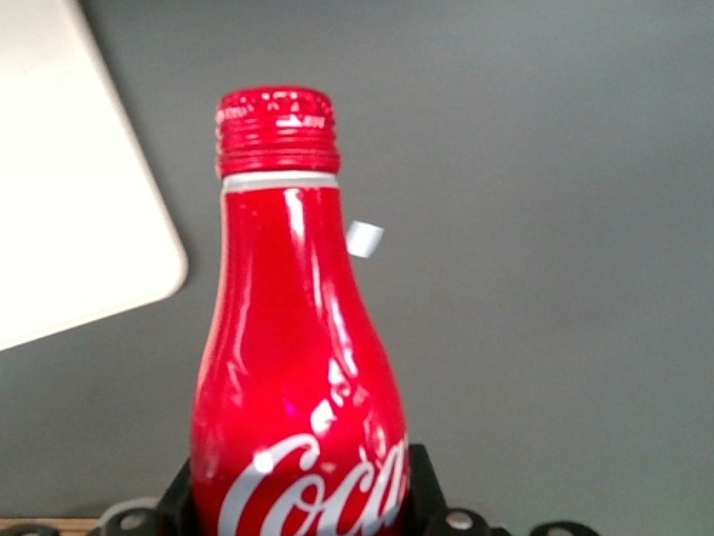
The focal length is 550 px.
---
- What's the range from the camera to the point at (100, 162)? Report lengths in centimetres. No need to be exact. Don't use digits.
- Forty-three centimetres
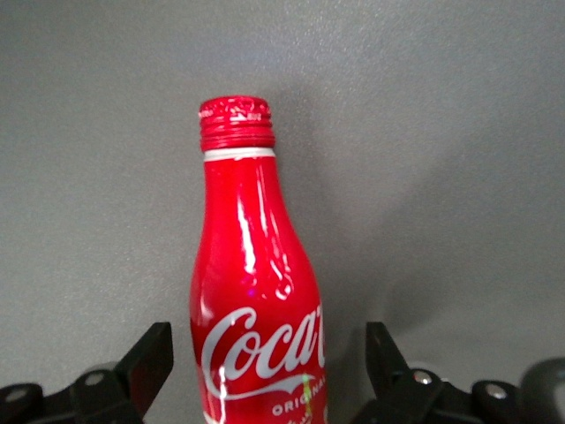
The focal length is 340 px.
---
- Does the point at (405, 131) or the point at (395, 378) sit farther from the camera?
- The point at (405, 131)
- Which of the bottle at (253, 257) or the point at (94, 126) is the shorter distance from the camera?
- The bottle at (253, 257)
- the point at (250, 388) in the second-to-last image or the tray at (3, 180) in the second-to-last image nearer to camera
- The point at (250, 388) in the second-to-last image
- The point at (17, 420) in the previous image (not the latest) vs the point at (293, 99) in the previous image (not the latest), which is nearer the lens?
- The point at (293, 99) in the previous image (not the latest)
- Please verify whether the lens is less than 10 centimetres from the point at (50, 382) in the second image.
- No
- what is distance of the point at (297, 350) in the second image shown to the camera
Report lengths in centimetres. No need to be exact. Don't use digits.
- Eleven centimetres
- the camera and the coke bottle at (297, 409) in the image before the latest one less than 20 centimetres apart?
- Yes
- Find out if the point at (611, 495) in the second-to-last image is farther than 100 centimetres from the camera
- No
